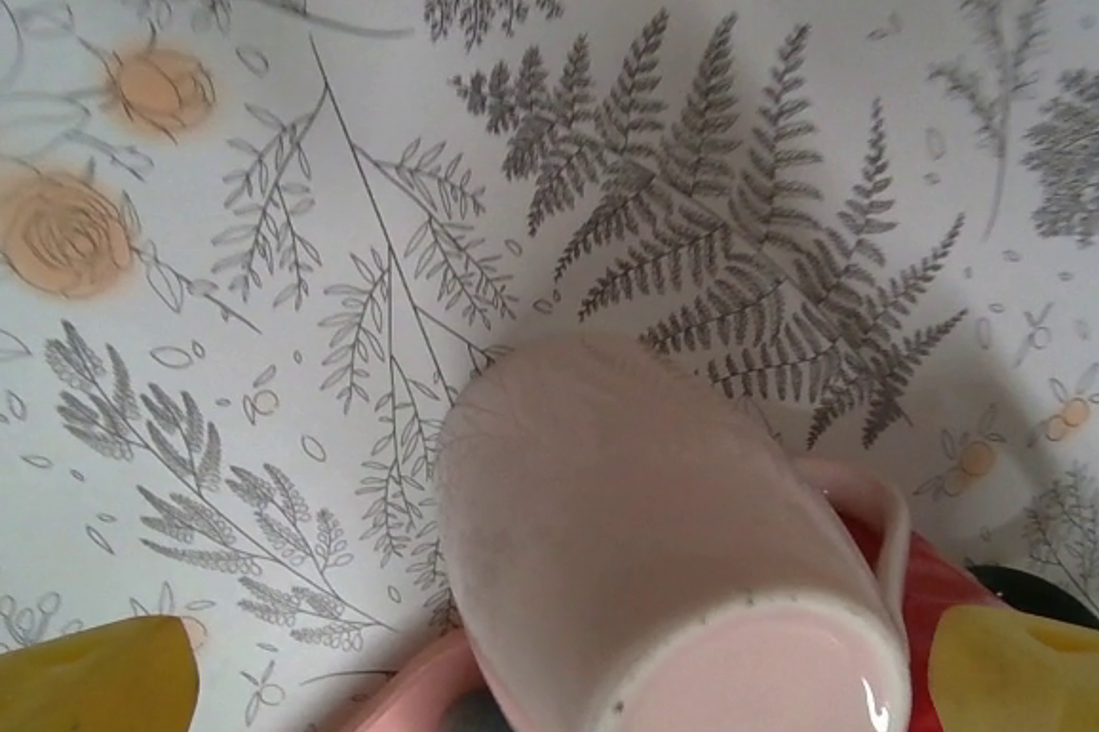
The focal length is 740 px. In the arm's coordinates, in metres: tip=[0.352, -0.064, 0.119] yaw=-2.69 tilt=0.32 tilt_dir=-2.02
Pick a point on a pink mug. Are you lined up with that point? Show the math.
Pink mug: at (689, 643)
Going straight down, the gripper lands at: (493, 492)
Offset right in the image ≈ 0.018 m
Offset up in the image ≈ -0.006 m
Image right, in the arm's axes = (cos(yaw), sin(yaw)) = (cos(-2.69), sin(-2.69)) = (-0.900, -0.436)
Image up, in the arm's axes = (-sin(yaw), cos(yaw)) = (0.436, -0.900)
Move = offset right · image right + offset up · image up = 0.018 · (-0.900, -0.436) + (-0.006) · (0.436, -0.900) = (-0.019, -0.002) m
Goal = tip + move = (0.352, -0.064) + (-0.019, -0.002) = (0.333, -0.066) m
Length of the move = √((-0.019)² + (-0.002)²) = 0.019 m
Lined up (within 0.02 m)? 0.019 < 0.02, so yes
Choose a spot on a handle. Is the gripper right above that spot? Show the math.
Handle: at (858, 495)
Going straight down, the gripper lands at: (493, 492)
Offset right in the image ≈ 0.109 m
Offset up in the image ≈ -0.030 m
Image right, in the arm's axes = (cos(yaw), sin(yaw)) = (cos(-2.69), sin(-2.69)) = (-0.900, -0.436)
Image up, in the arm's axes = (-sin(yaw), cos(yaw)) = (0.436, -0.900)
Move = offset right · image right + offset up · image up = 0.109 · (-0.900, -0.436) + (-0.030) · (0.436, -0.900) = (-0.111, -0.021) m
Goal = tip + move = (0.352, -0.064) + (-0.111, -0.021) = (0.241, -0.085) m
Length of the move = √((-0.111)² + (-0.021)²) = 0.113 m
Lined up (within 0.02 m)? 0.113 ≥ 0.02, so no
